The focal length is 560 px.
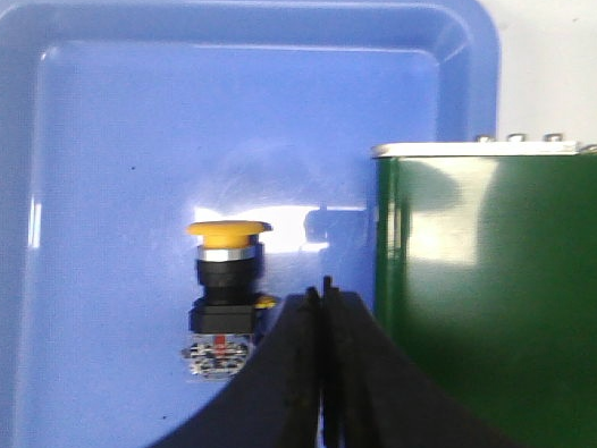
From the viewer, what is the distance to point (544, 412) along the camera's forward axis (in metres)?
0.21

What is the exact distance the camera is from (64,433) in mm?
296

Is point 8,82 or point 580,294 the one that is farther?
point 8,82

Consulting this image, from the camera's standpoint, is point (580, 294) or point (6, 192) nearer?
point (580, 294)

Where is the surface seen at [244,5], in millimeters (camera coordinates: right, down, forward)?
(-25, -101, 255)

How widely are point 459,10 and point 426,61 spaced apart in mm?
32

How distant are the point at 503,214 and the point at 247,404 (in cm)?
16.3

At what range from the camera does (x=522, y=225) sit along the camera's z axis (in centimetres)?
21.2

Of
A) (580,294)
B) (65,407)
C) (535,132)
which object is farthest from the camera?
(65,407)

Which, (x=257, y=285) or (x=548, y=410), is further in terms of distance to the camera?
(x=257, y=285)

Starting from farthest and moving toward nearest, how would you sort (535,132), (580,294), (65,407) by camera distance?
1. (65,407)
2. (535,132)
3. (580,294)

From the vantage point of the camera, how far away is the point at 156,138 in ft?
0.95

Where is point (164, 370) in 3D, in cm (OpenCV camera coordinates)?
(-6.9, 7.6, 29.5)

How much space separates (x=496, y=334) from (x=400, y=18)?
0.483ft

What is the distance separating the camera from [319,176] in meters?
0.28

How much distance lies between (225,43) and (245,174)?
6.7cm

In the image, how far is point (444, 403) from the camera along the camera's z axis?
76mm

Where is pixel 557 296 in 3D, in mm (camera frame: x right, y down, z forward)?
(99, 28, 212)

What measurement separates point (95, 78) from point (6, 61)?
0.133ft

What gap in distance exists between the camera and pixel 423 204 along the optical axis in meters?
0.22

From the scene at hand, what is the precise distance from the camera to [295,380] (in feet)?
0.27

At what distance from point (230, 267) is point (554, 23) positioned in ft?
0.65

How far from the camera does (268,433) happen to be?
6.8 centimetres
